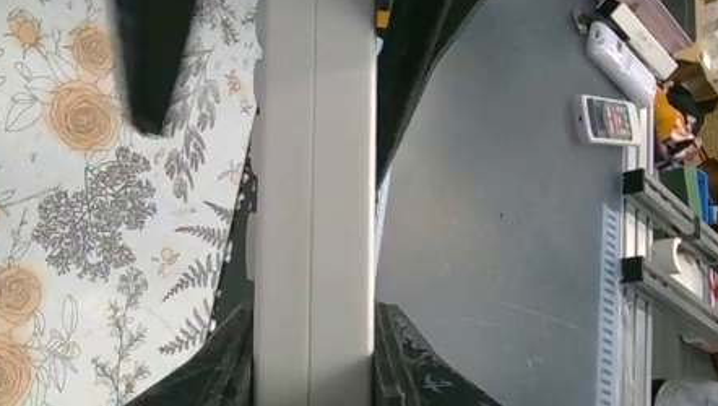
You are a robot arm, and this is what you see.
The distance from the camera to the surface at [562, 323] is 69.8 cm.
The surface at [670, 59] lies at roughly 92.5 cm from the camera.
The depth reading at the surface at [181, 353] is 40.4 cm.
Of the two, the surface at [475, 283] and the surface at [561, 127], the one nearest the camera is the surface at [475, 283].
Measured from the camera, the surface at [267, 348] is 10.8 cm away.
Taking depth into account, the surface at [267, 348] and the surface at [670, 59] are 94.1 cm apart.
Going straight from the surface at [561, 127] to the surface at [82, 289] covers 55.2 cm.
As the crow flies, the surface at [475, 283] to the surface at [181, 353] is 29.2 cm.
